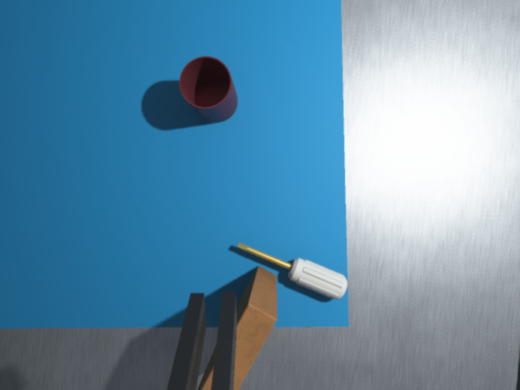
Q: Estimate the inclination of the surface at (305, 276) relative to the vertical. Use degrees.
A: 83
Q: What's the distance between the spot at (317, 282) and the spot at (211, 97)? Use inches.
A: 8.4
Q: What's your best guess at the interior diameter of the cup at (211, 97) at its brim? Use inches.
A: 1.7
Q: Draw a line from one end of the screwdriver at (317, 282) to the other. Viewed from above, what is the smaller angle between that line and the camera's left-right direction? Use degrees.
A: 22
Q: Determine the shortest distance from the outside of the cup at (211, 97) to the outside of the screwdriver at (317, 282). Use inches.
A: 4.9
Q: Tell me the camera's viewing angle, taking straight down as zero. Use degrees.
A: 3
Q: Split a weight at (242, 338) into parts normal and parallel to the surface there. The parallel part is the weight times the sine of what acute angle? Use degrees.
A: 0
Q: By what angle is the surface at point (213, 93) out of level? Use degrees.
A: 0
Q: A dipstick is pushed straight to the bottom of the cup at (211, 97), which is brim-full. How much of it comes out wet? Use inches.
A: 2.2
